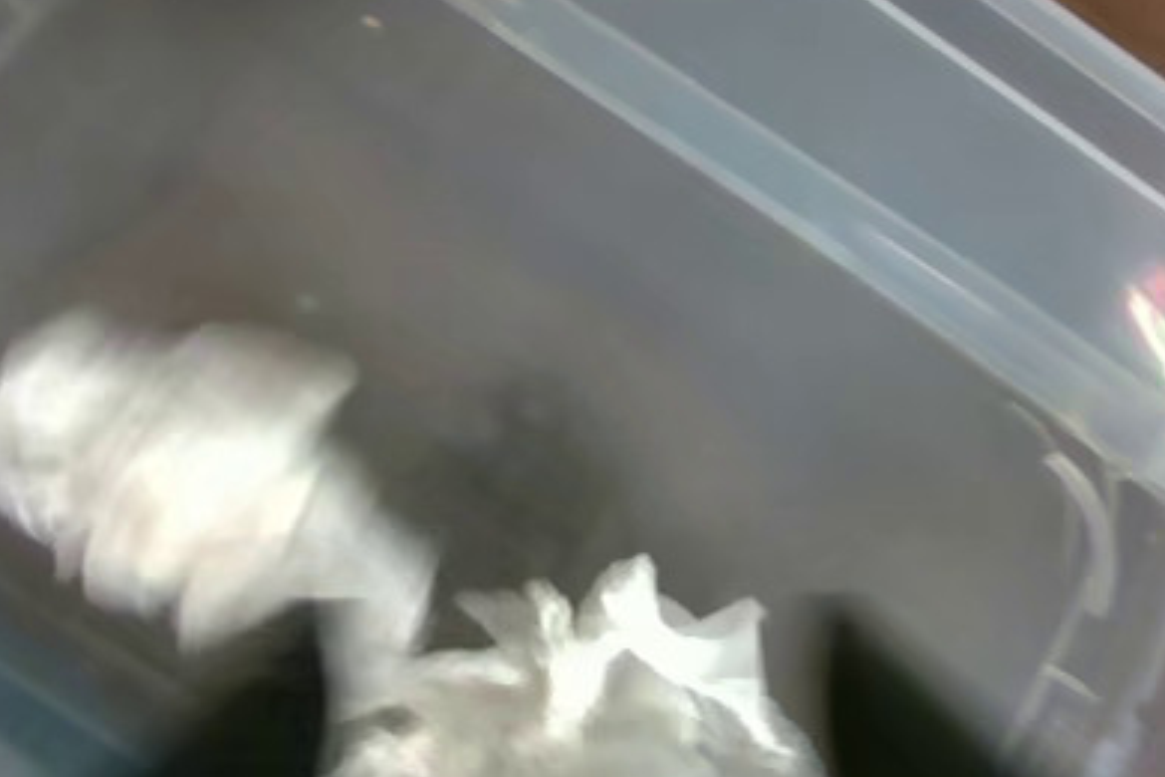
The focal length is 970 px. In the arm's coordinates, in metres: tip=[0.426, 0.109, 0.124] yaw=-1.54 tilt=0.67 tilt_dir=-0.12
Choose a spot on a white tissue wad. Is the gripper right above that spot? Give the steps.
White tissue wad: pixel (586, 733)
Spot straight below the gripper: (511, 565)
Gap right in the image ≈ 0.012 m
Gap up in the image ≈ -0.026 m
Image right, in the arm's axes = (cos(yaw), sin(yaw)) = (cos(-1.54), sin(-1.54)) = (0.031, -1.000)
Image up, in the arm's axes = (-sin(yaw), cos(yaw)) = (1.000, 0.031)
Move = gap right × image right + gap up × image up = 0.012 × (0.031, -1.000) + (-0.026) × (1.000, 0.031) = (-0.026, -0.013) m
New position = tip + move = (0.426, 0.109) + (-0.026, -0.013) = (0.400, 0.096) m
Length of the move = √((-0.026)² + (-0.013)²) = 0.029 m
Lined up (within 0.02 m)? 0.029 ≥ 0.02, so no
